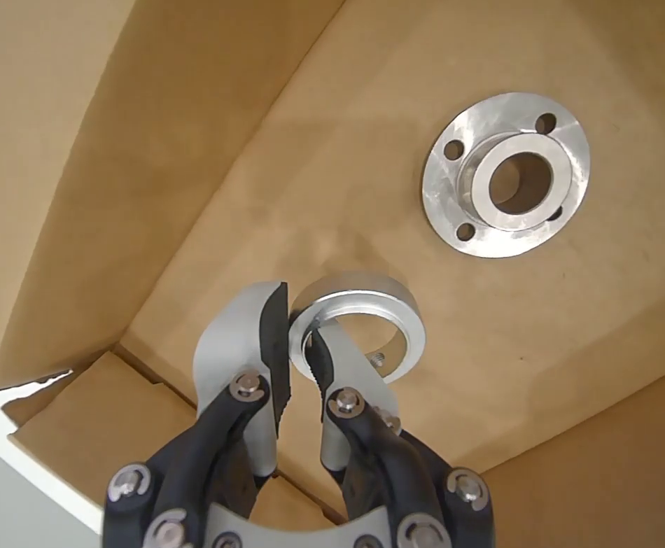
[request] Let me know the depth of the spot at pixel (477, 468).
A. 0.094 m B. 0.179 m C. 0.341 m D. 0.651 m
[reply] B
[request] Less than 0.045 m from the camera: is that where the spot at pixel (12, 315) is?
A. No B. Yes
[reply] A
